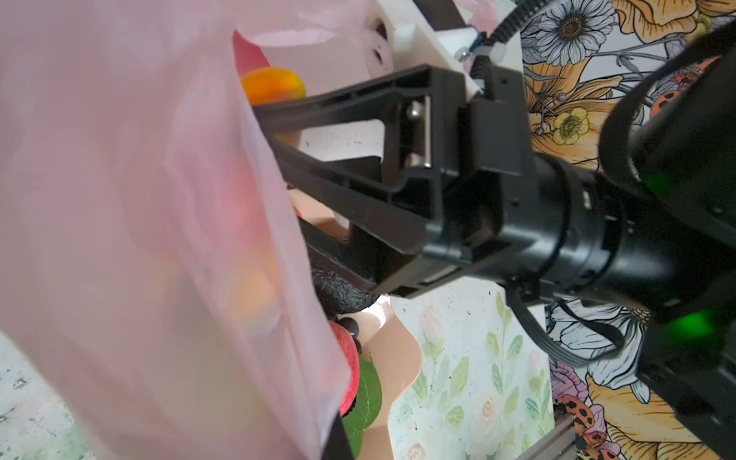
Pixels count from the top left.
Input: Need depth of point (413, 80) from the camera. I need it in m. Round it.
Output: Approximately 0.13m.
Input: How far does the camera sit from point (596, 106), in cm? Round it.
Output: Approximately 67cm.
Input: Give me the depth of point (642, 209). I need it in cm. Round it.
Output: Approximately 16cm.
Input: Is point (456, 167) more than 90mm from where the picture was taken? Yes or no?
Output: Yes.
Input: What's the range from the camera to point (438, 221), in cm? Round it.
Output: Approximately 12cm.
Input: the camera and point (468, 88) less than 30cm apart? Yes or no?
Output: Yes.
